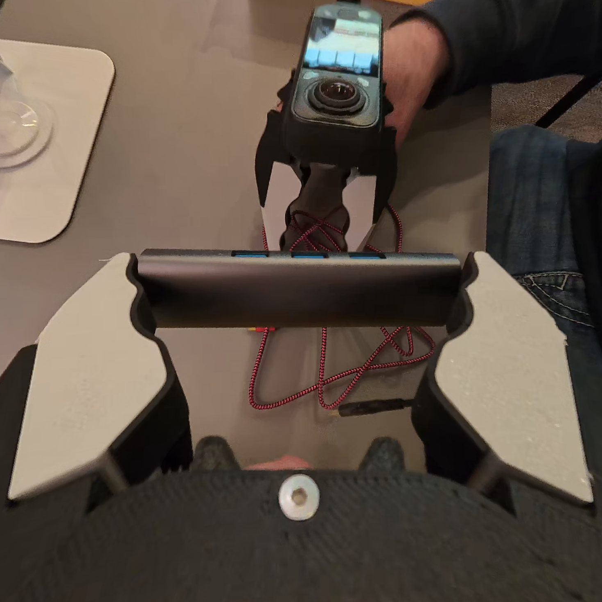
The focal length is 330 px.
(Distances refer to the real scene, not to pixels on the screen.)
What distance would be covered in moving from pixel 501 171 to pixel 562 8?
162 millimetres

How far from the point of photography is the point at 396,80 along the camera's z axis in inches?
9.26

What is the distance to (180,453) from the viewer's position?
0.29 metres

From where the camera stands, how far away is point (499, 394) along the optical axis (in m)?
0.07

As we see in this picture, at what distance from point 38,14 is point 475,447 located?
22.38 inches

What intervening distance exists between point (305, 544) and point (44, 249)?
0.37 metres

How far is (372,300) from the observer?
11.6 centimetres

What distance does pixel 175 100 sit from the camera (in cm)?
33.6

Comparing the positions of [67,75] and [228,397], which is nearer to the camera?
[228,397]

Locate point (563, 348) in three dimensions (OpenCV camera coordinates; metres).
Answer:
(0.062, 0.011, 0.079)

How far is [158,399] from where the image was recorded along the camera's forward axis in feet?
0.23

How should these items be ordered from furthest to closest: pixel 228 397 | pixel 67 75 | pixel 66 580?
pixel 67 75 > pixel 228 397 > pixel 66 580

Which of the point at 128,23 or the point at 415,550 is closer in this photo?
the point at 415,550

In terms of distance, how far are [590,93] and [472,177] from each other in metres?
1.36

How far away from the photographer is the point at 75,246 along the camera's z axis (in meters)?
0.31

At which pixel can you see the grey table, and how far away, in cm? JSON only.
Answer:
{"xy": [172, 80], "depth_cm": 34.0}

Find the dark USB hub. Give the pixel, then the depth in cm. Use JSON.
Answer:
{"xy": [298, 290], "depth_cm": 11.3}

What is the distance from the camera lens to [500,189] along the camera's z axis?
1.237 ft

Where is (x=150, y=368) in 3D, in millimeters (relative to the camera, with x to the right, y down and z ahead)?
(-33, 14, 75)
